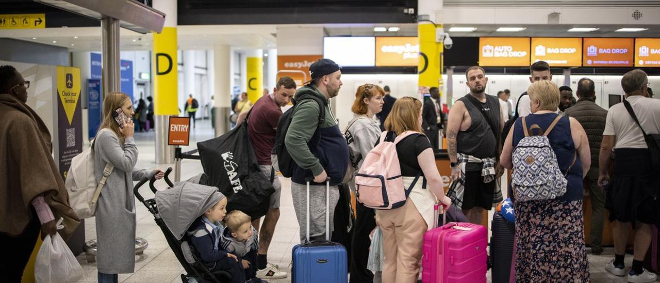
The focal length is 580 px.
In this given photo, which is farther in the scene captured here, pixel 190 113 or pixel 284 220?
pixel 190 113

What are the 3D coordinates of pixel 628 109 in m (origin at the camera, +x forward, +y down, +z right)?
(4.26, -0.24, 2.19)

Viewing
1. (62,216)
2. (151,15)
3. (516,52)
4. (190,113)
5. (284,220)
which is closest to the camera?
(62,216)

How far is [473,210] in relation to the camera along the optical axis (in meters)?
4.56

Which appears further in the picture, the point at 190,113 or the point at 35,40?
the point at 190,113

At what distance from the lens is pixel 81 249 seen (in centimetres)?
511

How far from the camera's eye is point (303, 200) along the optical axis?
3701 mm

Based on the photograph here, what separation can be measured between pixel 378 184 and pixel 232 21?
372 inches

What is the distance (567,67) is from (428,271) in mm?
11144

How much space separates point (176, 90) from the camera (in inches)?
493

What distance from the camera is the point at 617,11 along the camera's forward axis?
481 inches

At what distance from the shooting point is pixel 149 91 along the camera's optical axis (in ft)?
100

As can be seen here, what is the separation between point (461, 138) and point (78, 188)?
8.89 ft

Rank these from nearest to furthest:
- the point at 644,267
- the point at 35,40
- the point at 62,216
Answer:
the point at 62,216 → the point at 644,267 → the point at 35,40

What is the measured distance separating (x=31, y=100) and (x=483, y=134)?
3.61m

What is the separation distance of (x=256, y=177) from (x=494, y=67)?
10.3 meters

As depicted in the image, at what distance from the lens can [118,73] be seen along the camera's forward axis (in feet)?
16.8

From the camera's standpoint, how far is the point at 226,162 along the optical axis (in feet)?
13.6

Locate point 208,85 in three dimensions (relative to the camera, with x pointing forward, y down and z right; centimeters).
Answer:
(3516, -335, -734)

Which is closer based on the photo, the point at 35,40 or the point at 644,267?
the point at 644,267

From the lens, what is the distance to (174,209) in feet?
10.8

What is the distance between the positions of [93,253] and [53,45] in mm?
17128

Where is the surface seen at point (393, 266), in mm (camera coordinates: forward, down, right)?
(3541, 762, 388)
